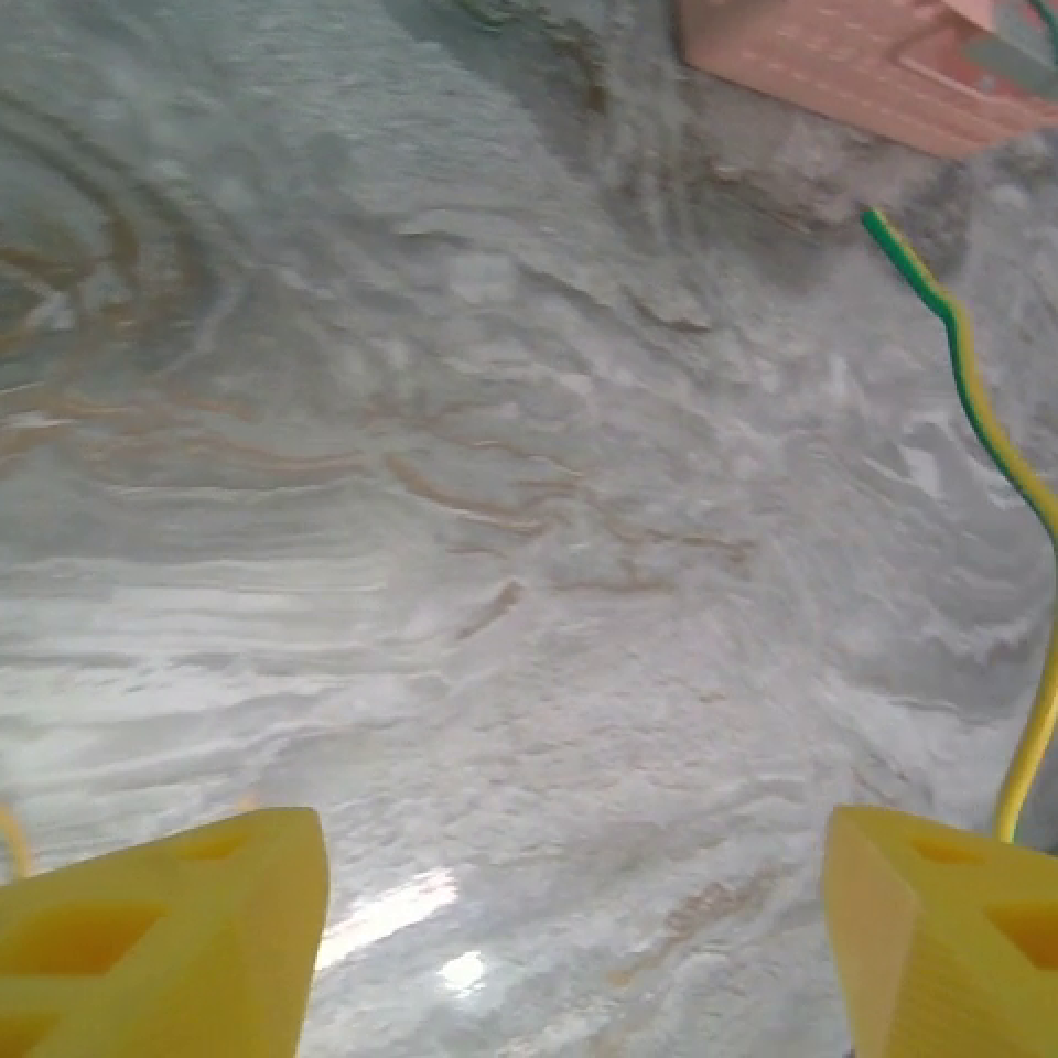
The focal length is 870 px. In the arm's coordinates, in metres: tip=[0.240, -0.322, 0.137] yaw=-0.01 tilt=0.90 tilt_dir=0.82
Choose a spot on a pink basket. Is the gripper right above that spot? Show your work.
Pink basket: at (891, 67)
Spot straight below the gripper: (211, 764)
Gap right in the image ≈ 0.203 m
Gap up in the image ≈ 0.233 m
Image right, in the arm's axes = (cos(yaw), sin(yaw)) = (cos(-0.01), sin(-0.01)) = (1.000, -0.010)
Image up, in the arm's axes = (-sin(yaw), cos(yaw)) = (0.010, 1.000)
Move = gap right × image right + gap up × image up = 0.203 × (1.000, -0.010) + 0.233 × (0.010, 1.000) = (0.205, 0.231) m
Target = tip + move = (0.240, -0.322) + (0.205, 0.231) = (0.445, -0.091) m
Length of the move = √(0.205² + 0.231²) = 0.309 m
Lined up (within 0.02 m)? 0.309 ≥ 0.02, so no
